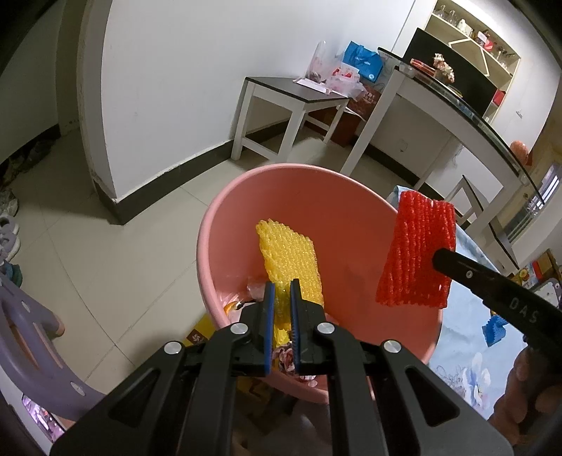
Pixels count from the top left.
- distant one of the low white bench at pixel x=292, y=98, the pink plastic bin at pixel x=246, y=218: low white bench
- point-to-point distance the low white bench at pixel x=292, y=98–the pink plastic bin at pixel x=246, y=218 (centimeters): 74.9
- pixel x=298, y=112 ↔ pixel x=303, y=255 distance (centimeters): 79.6
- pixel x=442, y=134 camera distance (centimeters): 129.9
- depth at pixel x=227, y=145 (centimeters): 98.1
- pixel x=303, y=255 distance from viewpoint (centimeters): 15.4
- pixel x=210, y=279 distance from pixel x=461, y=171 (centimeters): 211.9
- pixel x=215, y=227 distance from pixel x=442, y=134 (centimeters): 197.5
